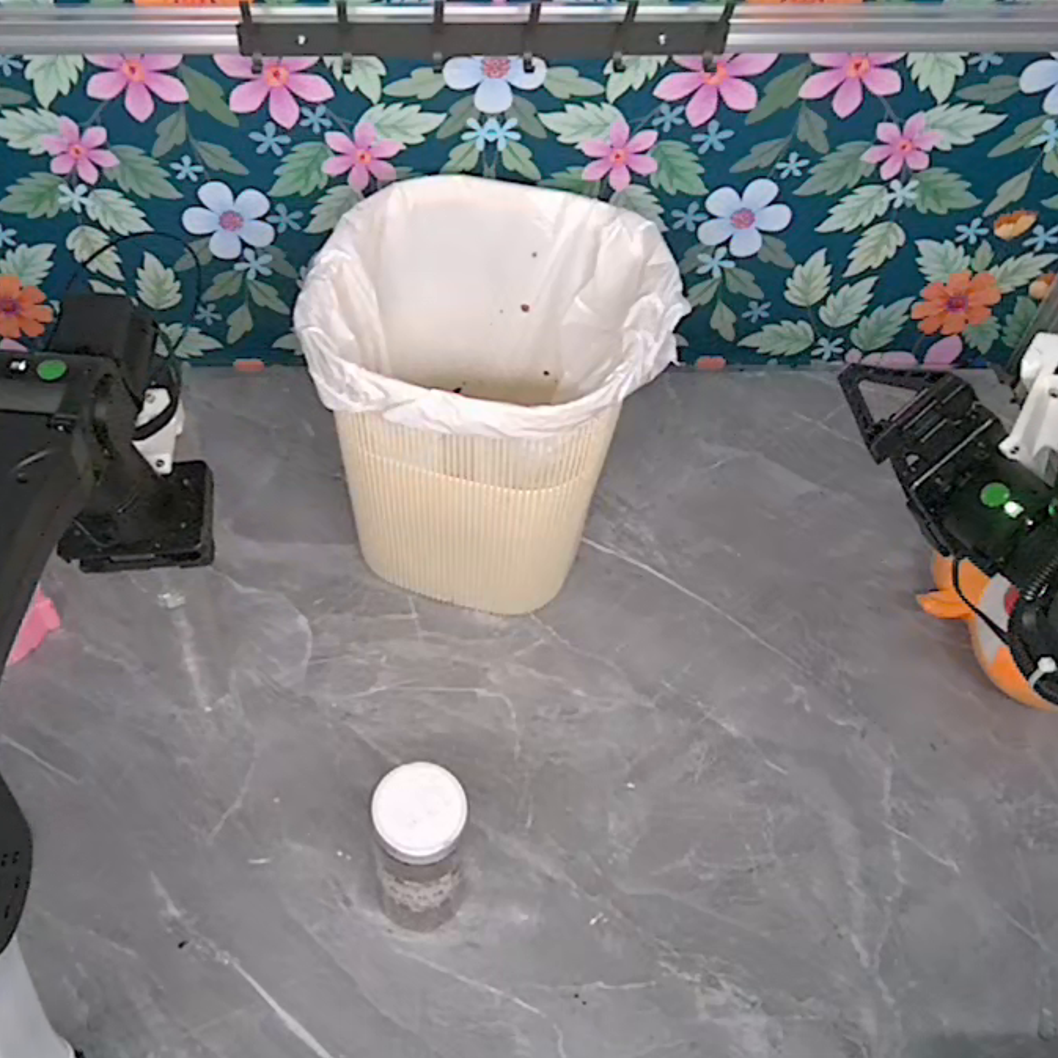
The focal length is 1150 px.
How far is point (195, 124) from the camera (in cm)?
103.4
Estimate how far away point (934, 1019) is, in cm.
82.2
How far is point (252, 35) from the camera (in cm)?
92.9
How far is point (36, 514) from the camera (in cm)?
56.9
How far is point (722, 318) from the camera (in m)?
1.220
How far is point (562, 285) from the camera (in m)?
0.975
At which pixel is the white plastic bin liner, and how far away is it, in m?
(464, 302), 0.987 m
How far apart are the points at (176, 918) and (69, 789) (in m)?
0.144
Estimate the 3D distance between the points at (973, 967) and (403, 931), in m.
0.420
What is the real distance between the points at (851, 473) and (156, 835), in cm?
73.4
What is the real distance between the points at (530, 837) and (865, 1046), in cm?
27.4
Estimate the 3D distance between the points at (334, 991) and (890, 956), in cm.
41.2
